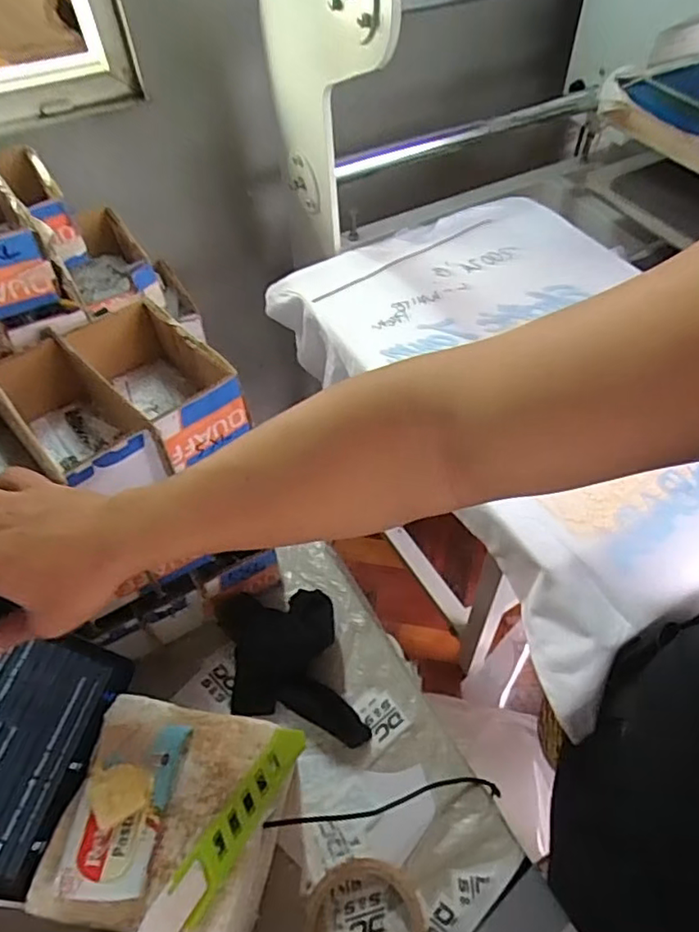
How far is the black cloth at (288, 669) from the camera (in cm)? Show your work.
Opposite edges: (320, 590), (320, 729)
Real size ≈ 13.1 cm
Size in the image = 729 − 590 = 139 px
Focal length ≈ 590 px
Depth = focal length × real size / size in the image = 590 × 13.1 / 139 = 55.6 cm
